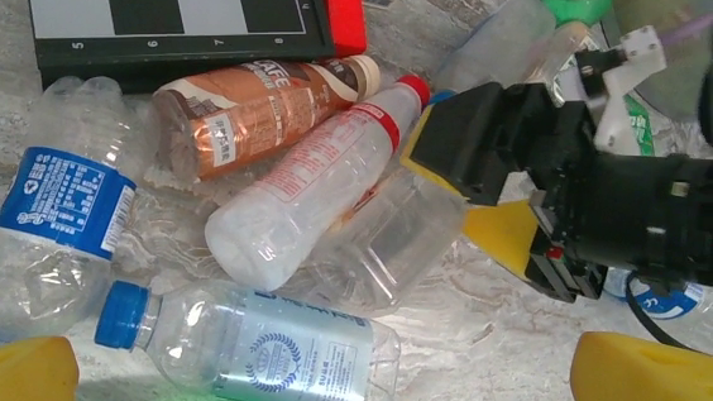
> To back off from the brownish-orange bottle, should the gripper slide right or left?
right
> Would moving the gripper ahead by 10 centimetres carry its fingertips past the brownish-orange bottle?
no
